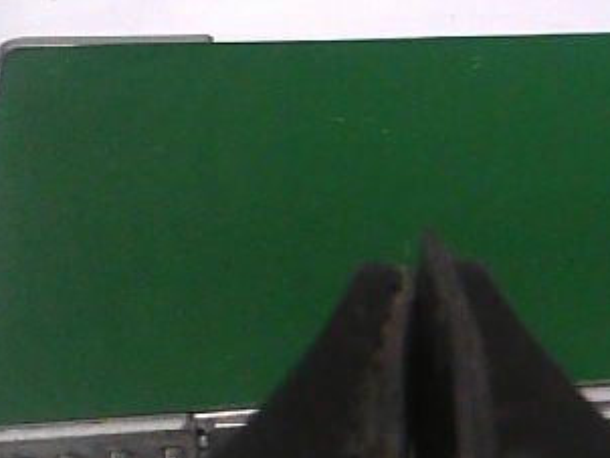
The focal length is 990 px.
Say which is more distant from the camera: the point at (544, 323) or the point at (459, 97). the point at (459, 97)
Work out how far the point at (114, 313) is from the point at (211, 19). about 8.6 inches
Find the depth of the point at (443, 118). about 14.2 inches
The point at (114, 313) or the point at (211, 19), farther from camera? the point at (211, 19)
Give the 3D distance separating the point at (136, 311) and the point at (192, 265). about 0.9 inches
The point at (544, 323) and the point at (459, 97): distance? about 3.9 inches
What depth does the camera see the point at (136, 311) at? about 12.4 inches
